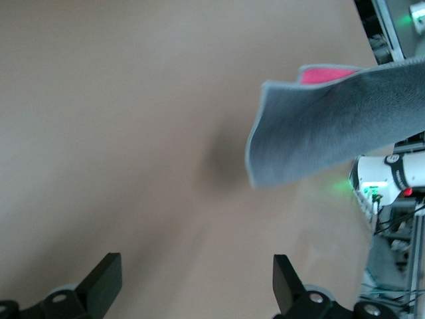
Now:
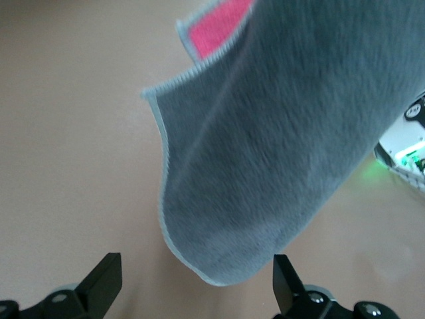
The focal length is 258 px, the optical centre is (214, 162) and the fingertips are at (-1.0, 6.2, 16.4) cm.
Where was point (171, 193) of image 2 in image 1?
[257, 136]
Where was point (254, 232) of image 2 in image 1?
[287, 168]
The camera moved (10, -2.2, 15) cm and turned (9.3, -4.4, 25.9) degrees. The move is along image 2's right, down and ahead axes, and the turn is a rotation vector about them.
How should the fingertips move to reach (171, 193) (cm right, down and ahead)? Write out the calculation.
In image 1: (257, 136)
Lens distortion: small
Corrected for the turn = (257, 136) rotated by (-9.3, 4.4, -25.9) degrees = (270, 156)
Disparity in x = 270 − 171 = 99 px
Pixels from centre = 270 − 214 = 56 px
Depth = (focal length × move right − pixels from centre × move ahead) ÷ disparity = (258 × 10 − 56 × 15) ÷ 99 = (2580 − 840) ÷ 99 = 1740 ÷ 99 = 17.6 cm
Right of the camera = (x − centre x) × depth ÷ focal length = (171 − 214) × 17.6 ÷ 258 = -2.9 cm
Down from the camera = (y − centre y) × depth ÷ focal length = (193 − 162) × 17.6 ÷ 258 = 2.1 cm
From the fingertips = (right, down, depth) − fingertips = (-2.9, 2.1, 17.6) − (-1.0, 6.2, 16.4) = (-1.9, -4.1, 1.2) cm
Would the fingertips close on that exact spot? no
